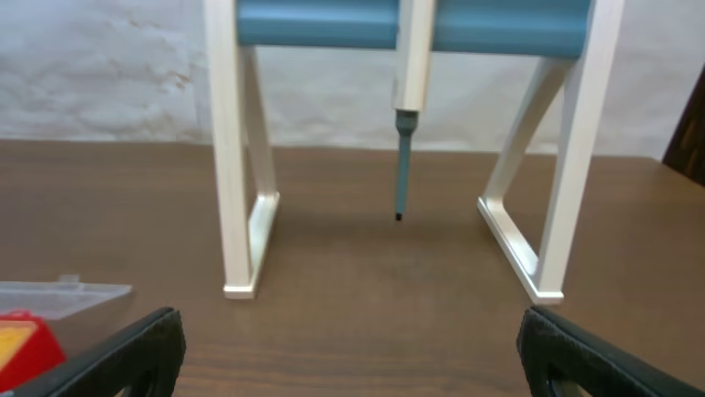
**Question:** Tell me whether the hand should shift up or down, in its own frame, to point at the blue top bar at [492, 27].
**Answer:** up

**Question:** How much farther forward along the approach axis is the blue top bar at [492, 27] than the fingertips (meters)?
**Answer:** roughly 0.224 m

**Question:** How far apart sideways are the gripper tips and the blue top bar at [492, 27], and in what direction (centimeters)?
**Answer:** right by 10.1 cm

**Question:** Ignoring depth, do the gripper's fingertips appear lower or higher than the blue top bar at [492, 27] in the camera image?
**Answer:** lower

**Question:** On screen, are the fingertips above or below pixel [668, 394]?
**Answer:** above

